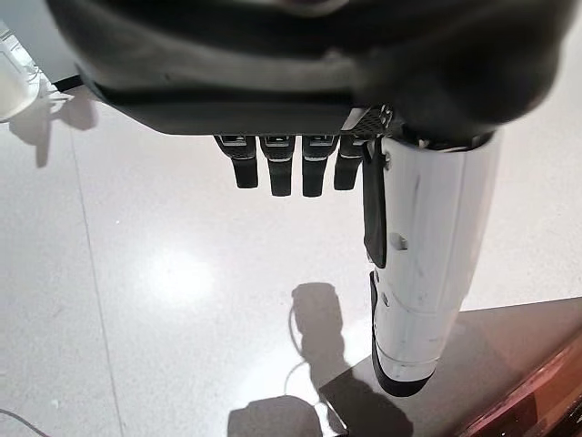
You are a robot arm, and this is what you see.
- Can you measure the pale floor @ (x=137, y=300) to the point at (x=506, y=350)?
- It's about 633 mm.
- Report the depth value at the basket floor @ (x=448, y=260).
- I'd need a view that shows the basket floor, and this one doesn't.
